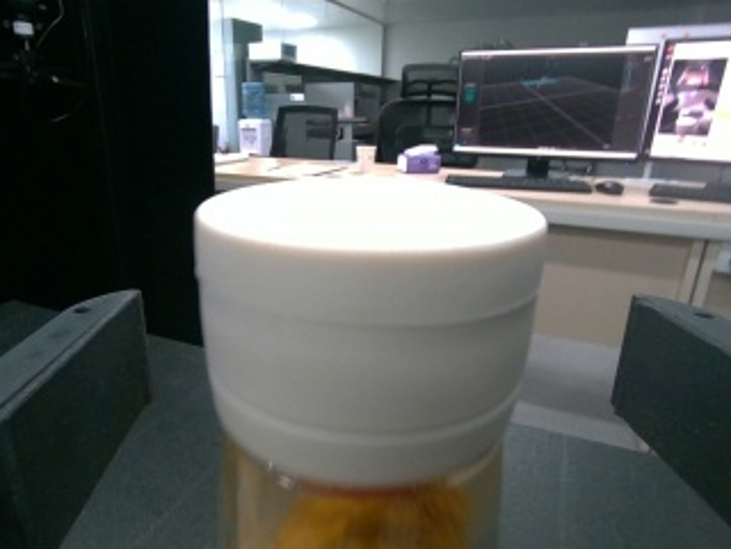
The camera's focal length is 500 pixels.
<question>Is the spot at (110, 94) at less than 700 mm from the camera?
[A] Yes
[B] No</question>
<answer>B</answer>
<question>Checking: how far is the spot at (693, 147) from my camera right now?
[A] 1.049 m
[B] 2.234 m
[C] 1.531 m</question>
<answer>C</answer>
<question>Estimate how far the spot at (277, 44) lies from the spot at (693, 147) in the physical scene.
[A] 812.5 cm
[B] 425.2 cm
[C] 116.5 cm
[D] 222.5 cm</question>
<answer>B</answer>
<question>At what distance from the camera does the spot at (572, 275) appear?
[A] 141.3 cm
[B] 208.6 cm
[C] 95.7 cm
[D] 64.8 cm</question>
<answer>A</answer>
